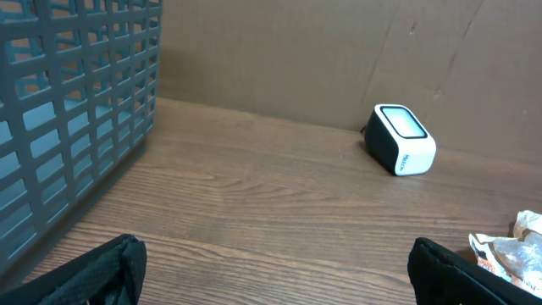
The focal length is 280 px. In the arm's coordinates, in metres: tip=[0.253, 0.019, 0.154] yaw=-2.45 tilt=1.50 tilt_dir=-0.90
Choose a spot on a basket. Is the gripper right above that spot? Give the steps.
Basket: at (80, 45)
Spot straight below the gripper: below the picture
Gap right in the picture ≈ -0.156 m
Gap up in the picture ≈ 0.164 m
Picture right, in the arm's axes = (cos(yaw), sin(yaw)) = (cos(-2.45), sin(-2.45)) = (-0.770, -0.638)
Picture up, in the arm's axes = (-sin(yaw), cos(yaw)) = (0.638, -0.770)
Move = gap right × picture right + gap up × picture up = -0.156 × (-0.770, -0.638) + 0.164 × (0.638, -0.770) = (0.225, -0.027) m
Target = tip + move = (0.253, 0.019) + (0.225, -0.027) = (0.478, -0.008) m
Distance to move = √(0.225² + (-0.027)²) = 0.227 m
Lined up (within 0.02 m)? 0.227 ≥ 0.02, so no
